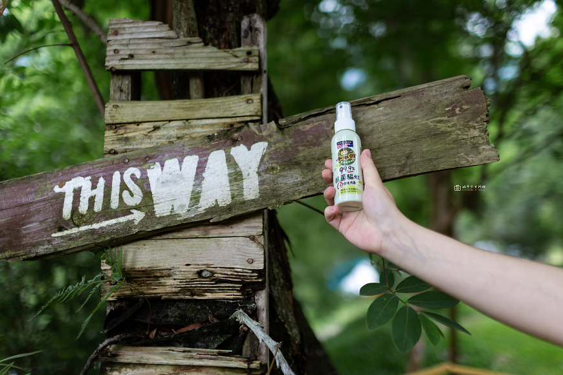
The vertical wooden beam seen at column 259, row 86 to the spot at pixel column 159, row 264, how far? 36.6 cm.
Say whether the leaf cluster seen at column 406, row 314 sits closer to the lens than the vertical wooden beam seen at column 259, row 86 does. Yes.
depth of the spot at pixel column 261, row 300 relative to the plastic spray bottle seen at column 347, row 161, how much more 8.5 cm.
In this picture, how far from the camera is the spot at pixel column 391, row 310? 50.9 cm.
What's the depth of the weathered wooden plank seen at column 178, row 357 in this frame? 55.5 cm.
